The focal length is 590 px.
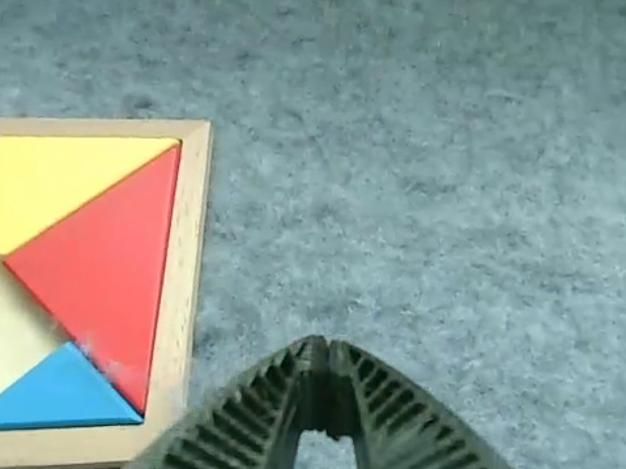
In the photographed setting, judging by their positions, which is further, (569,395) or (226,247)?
(226,247)

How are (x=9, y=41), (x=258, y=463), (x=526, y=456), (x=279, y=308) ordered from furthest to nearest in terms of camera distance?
(x=9, y=41)
(x=279, y=308)
(x=526, y=456)
(x=258, y=463)

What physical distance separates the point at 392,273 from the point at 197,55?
0.13 metres

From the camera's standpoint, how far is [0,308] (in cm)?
18.9

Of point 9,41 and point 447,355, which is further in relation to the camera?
point 9,41

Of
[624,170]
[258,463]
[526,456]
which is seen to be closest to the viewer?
[258,463]

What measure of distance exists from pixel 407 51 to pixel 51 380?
190mm

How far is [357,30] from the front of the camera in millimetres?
268

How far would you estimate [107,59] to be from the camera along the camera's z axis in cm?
25.3

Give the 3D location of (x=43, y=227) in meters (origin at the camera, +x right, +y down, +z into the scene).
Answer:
(-0.085, -0.002, 0.196)

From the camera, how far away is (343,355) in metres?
0.12

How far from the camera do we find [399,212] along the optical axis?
0.21m

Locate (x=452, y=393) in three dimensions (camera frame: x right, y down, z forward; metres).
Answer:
(0.043, 0.049, 0.177)

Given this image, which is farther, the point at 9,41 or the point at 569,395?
the point at 9,41

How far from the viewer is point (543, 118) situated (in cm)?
24.1

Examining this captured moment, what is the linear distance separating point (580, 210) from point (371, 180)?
80 millimetres

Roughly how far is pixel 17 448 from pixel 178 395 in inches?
1.63

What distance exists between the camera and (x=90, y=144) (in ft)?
0.71

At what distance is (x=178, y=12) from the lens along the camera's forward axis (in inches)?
10.65

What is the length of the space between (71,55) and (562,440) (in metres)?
0.23

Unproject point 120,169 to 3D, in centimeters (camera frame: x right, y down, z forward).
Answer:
(-6.6, -2.2, 21.0)

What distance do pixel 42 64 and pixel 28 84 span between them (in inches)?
0.45

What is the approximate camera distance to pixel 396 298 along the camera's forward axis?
19.4 cm
